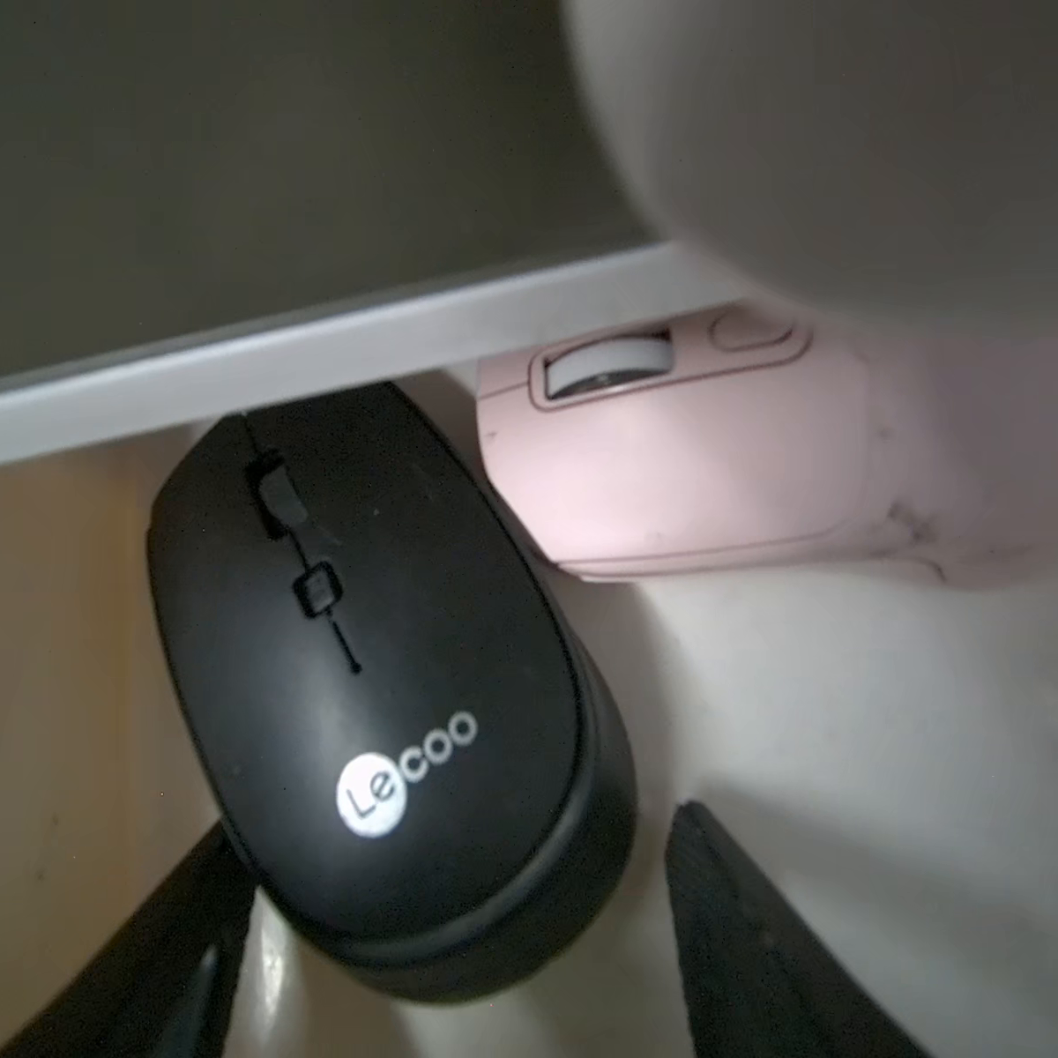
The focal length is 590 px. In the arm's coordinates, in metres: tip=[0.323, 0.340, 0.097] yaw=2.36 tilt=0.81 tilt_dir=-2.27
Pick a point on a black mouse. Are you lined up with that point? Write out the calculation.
Black mouse: pixel (400, 711)
Going straight down, the gripper lands at: (456, 851)
Error right in the image ≈ -0.007 m
Error up in the image ≈ 0.020 m
Image right, in the arm's axes = (cos(yaw), sin(yaw)) = (cos(2.36), sin(2.36)) = (-0.710, 0.704)
Image up, in the arm's axes = (-sin(yaw), cos(yaw)) = (-0.704, -0.710)
Move = error right × image right + error up × image up = -0.007 × (-0.710, 0.704) + 0.020 × (-0.704, -0.710) = (-0.009, -0.019) m
New position = tip + move = (0.323, 0.340) + (-0.009, -0.019) = (0.314, 0.321) m
Distance to move = √((-0.009)² + (-0.019)²) = 0.021 m
Lined up (within 0.02 m)? 0.021 ≥ 0.02, so no
